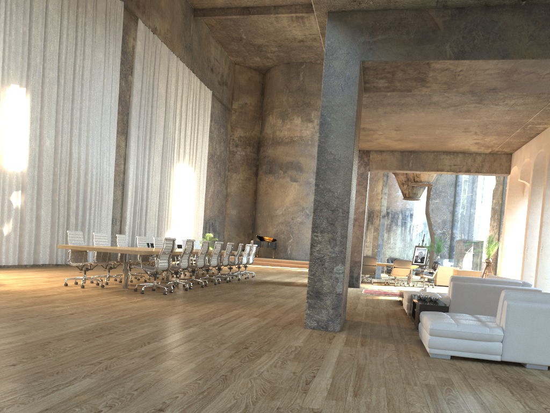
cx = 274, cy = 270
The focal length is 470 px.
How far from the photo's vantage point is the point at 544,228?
969cm

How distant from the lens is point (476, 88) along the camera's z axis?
6253 mm

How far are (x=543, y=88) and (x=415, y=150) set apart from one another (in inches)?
265

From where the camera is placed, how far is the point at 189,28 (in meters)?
21.2

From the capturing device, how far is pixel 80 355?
3795 mm

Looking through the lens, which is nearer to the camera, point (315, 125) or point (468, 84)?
point (468, 84)

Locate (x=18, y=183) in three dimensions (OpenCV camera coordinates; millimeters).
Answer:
(-6347, -2158, 11682)

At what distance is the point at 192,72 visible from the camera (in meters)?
21.5

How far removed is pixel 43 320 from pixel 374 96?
6.68m

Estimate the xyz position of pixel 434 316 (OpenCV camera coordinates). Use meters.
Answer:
(1.69, 0.49, 5.01)

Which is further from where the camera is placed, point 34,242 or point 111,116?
point 111,116

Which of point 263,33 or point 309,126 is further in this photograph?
point 309,126

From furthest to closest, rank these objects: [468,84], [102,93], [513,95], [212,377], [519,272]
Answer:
[102,93]
[519,272]
[513,95]
[468,84]
[212,377]

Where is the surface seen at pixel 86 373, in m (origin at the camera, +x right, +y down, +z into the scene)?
(-1.32, 0.72, 3.32)

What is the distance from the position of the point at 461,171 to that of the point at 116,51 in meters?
11.5

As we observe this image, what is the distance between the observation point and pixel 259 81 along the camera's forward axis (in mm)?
28771

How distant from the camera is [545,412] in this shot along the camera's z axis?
316 centimetres

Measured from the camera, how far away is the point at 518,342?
4.49 meters

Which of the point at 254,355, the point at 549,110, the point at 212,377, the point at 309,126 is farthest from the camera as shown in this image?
the point at 309,126

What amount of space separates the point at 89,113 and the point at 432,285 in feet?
41.9

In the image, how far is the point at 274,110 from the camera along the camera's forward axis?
27604 mm

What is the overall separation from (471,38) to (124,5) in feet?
46.4

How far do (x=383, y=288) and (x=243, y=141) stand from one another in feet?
57.2
